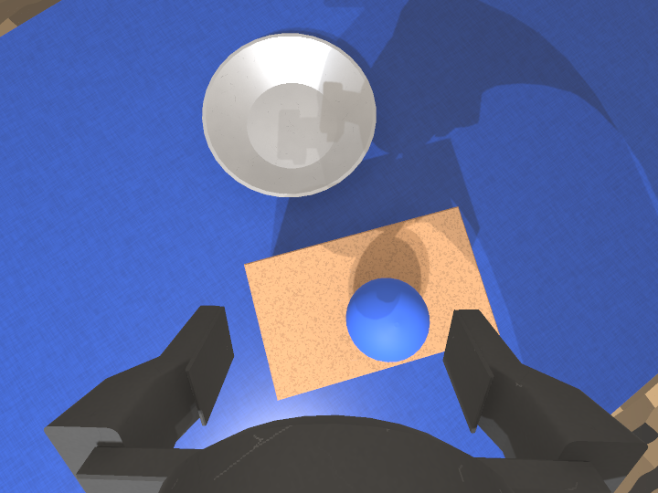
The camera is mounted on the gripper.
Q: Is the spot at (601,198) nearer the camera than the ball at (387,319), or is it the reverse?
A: ball at (387,319)
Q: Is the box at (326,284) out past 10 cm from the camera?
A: Yes
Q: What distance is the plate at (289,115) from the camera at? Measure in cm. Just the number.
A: 27.7
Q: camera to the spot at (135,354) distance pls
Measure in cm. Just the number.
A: 25.6
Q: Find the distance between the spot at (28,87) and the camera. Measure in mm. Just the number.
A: 279
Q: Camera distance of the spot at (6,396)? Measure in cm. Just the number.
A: 25.0
